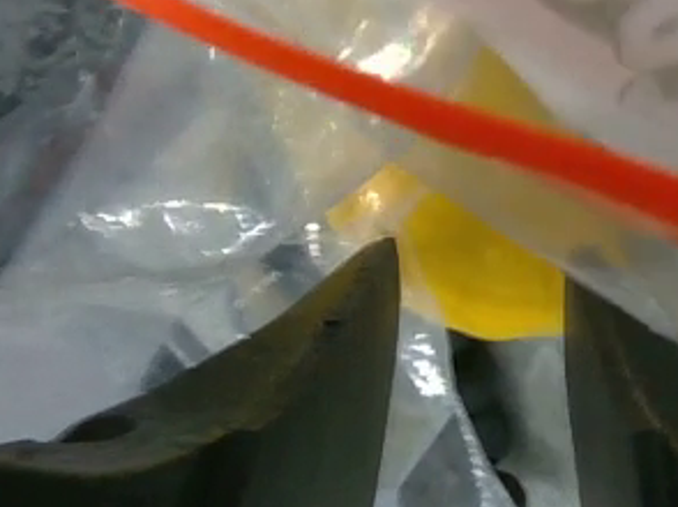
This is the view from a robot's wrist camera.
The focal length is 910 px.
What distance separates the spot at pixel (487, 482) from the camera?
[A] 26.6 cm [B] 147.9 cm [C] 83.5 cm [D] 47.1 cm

[A]

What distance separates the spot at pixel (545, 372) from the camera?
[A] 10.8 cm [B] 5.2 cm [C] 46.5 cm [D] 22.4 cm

[D]

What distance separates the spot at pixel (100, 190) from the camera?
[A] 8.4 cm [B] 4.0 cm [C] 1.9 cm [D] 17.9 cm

[D]

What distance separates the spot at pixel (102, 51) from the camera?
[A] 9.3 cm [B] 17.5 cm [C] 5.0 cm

[B]

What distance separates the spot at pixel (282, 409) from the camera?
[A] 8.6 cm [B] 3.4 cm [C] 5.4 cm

[A]

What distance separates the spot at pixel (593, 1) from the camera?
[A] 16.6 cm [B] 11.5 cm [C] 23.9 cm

[B]

